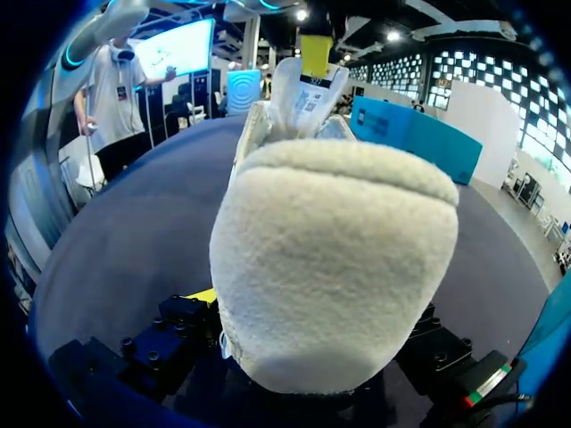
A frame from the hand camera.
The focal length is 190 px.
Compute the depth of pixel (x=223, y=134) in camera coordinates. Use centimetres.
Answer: Depth: 48.0 centimetres.
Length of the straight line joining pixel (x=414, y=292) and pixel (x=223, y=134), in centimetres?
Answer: I get 57.2 centimetres.
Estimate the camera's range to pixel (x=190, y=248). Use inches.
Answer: 6.1 inches.
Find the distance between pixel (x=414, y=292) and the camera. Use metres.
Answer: I'd estimate 0.040 metres.
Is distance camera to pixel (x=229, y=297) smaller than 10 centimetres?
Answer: yes
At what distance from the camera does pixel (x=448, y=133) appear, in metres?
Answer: The depth is 0.292 metres.
